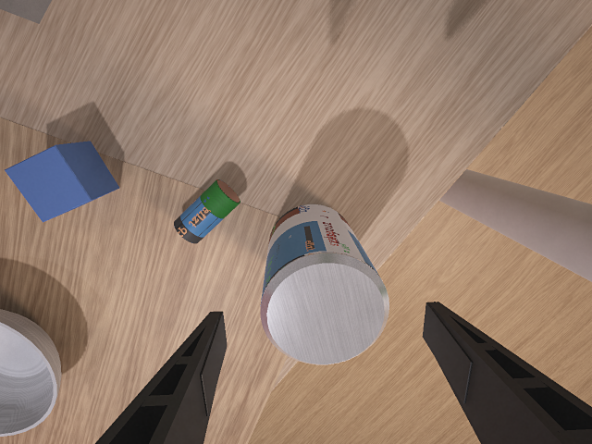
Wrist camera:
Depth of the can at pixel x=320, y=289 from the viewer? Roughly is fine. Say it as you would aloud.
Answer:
Seventeen centimetres.
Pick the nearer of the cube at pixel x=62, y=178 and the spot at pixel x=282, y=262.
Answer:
The spot at pixel x=282, y=262.
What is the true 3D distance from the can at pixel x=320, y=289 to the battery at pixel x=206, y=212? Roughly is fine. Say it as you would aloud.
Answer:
Twelve centimetres.
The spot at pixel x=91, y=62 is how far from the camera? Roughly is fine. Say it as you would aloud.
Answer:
Twenty-three centimetres.
